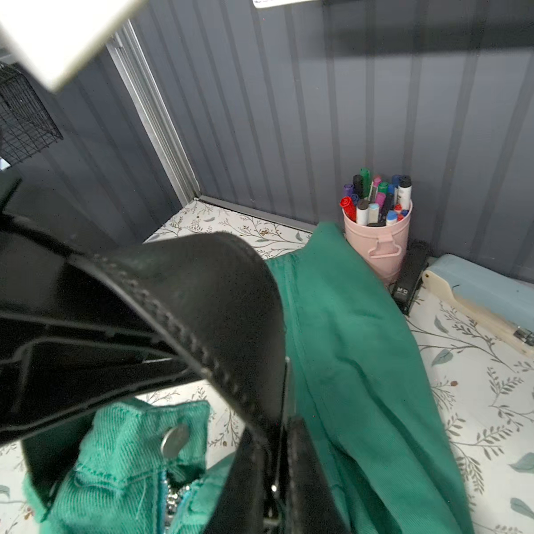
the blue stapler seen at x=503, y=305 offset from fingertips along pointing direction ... 9.2 inches
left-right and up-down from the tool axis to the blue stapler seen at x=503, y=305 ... right 10.3 inches, then down 4.4 inches
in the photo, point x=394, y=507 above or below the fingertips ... below
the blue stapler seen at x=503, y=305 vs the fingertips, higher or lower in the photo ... higher
